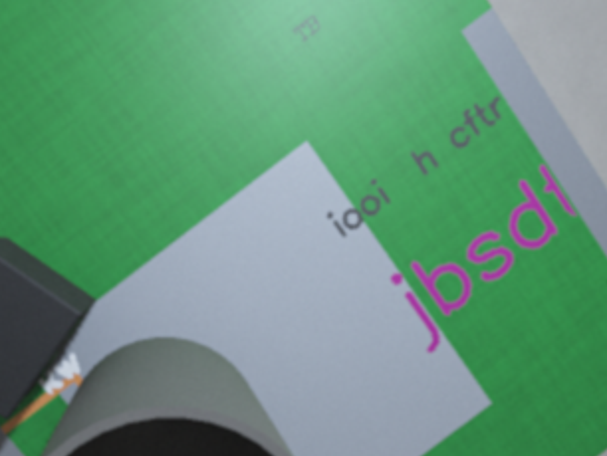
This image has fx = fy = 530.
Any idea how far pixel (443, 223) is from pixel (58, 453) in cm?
Roughly 19.6 cm.
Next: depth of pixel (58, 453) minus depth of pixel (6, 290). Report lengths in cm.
Roughly -4.4 cm.
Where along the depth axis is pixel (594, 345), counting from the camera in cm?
Roughly 28.3 cm.
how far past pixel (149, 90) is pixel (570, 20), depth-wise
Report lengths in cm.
Roughly 85.0 cm.
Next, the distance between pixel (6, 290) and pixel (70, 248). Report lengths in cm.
Roughly 5.2 cm.
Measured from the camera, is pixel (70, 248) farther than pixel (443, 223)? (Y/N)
N.
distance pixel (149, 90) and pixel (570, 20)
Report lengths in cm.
Roughly 102.3 cm.
